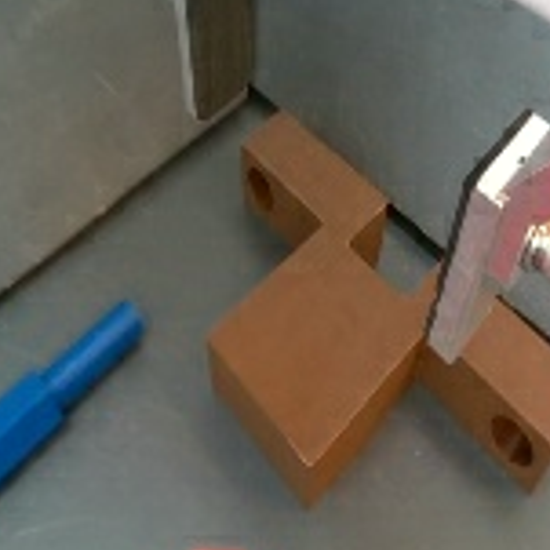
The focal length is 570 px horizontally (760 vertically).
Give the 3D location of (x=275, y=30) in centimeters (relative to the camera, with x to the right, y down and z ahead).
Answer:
(0.0, -10.9, 34.6)

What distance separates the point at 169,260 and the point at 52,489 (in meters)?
0.10

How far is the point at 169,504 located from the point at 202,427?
28 mm

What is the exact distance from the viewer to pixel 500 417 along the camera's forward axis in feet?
0.77

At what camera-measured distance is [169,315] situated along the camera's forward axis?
27.6 cm

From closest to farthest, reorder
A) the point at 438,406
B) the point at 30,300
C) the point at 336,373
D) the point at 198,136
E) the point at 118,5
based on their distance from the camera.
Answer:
1. the point at 336,373
2. the point at 438,406
3. the point at 30,300
4. the point at 118,5
5. the point at 198,136

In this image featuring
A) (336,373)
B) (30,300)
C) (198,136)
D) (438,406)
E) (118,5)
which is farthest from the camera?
(198,136)

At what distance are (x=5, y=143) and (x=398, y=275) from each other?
197 millimetres

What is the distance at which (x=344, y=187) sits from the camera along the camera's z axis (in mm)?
275

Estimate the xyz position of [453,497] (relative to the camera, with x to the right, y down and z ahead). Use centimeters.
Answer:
(7.3, 6.8, 22.8)

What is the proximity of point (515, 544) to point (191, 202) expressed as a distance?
202mm

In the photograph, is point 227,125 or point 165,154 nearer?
point 165,154

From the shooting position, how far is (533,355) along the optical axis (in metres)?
0.23

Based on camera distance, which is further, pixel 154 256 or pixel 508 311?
pixel 154 256

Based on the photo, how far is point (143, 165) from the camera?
0.31 m

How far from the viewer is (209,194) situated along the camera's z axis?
317 mm

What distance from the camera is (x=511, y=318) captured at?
0.24 metres

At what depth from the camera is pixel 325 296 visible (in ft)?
0.79

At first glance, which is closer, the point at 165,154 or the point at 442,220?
the point at 442,220

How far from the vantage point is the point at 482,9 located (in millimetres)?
280

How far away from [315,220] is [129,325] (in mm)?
92

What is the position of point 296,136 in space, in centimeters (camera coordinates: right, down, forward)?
(1.1, -5.3, 29.4)

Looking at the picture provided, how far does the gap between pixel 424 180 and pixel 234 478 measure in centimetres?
14.9
